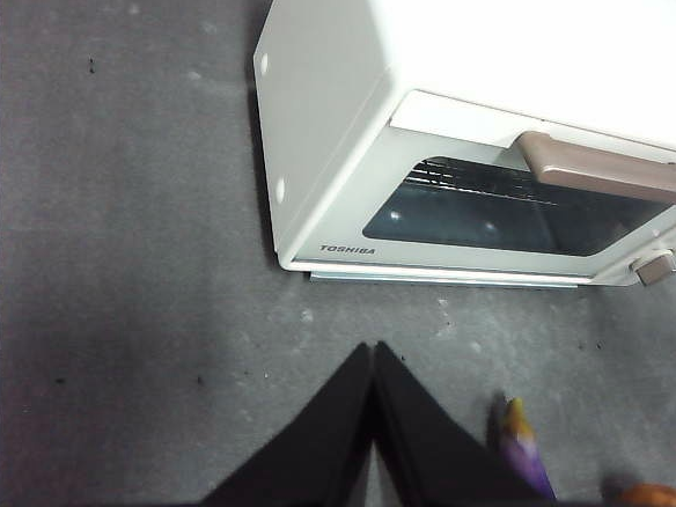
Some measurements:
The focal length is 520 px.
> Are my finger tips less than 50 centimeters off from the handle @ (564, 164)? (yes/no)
yes
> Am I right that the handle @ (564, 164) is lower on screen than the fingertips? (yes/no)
no
